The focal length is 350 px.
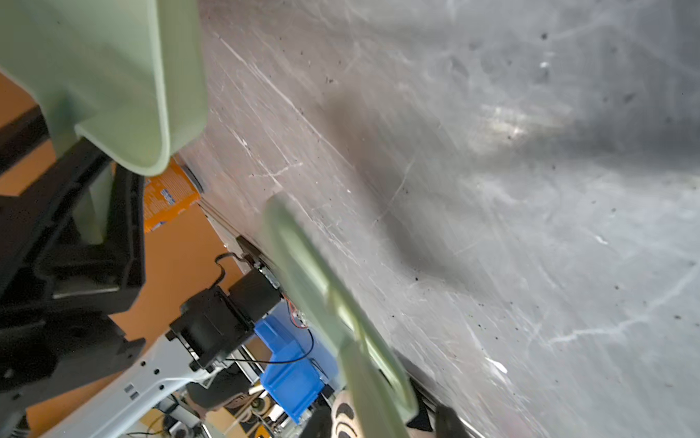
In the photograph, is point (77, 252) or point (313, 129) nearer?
point (77, 252)

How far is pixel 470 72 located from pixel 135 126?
4.87 inches

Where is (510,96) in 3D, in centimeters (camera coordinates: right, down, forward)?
(4.7, -3.3, 9.8)

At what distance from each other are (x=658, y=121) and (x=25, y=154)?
21.6 centimetres

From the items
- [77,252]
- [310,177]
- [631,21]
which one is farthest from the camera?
[310,177]

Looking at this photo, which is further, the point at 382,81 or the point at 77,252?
the point at 77,252

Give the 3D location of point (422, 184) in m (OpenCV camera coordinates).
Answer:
(0.032, -0.014, 0.152)

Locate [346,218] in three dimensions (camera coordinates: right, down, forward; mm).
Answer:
(-1, 0, 233)

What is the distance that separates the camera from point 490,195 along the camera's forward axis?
125 mm

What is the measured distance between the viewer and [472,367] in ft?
0.709

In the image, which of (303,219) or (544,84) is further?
(303,219)

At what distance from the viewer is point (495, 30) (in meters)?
0.091

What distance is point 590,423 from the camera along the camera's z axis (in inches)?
6.06

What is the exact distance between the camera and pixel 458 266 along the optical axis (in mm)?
166

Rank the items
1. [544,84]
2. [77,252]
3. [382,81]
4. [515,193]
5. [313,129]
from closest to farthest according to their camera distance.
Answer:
[544,84] → [515,193] → [382,81] → [77,252] → [313,129]

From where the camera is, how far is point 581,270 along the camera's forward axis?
11.1cm

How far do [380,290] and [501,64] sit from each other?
0.626 feet

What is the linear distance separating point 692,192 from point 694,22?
36 mm

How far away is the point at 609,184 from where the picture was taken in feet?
0.292

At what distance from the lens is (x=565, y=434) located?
0.176 metres

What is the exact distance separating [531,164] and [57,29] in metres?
0.191

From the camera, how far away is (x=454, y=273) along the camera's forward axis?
0.563ft

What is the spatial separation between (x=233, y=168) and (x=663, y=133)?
0.365 metres
